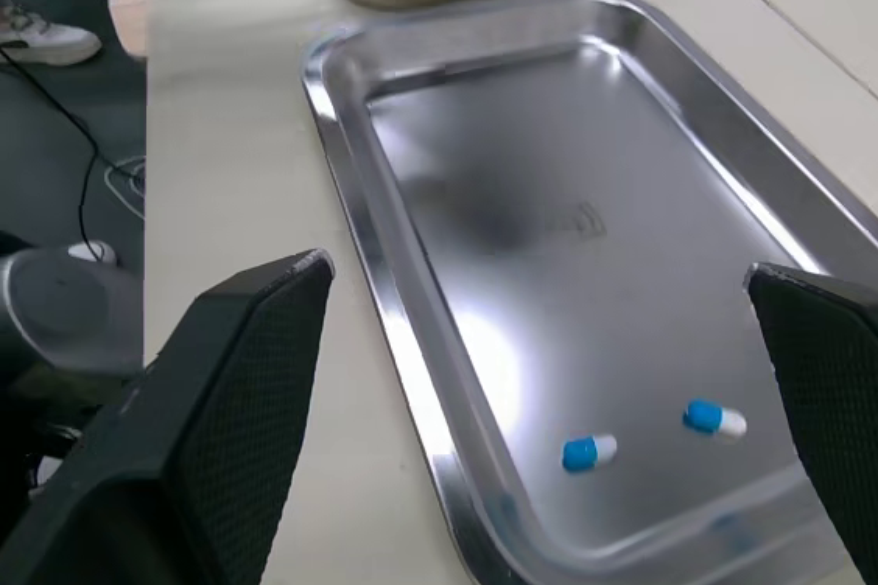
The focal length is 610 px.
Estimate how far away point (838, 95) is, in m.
0.34
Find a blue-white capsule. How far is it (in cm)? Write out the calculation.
Location: (590, 451)
Opposite edges: (563, 459), (615, 446)
Size in the image = √((615 - 563)² + (459 - 446)²) = 54 px
Actual size ≈ 1.9 cm
Depth = focal length · actual size / size in the image = 610 · 1.9 / 54 = 21.5 cm
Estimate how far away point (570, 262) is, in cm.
26.1
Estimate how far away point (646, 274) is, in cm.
25.9
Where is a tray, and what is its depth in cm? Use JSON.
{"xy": [565, 192], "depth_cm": 28.7}
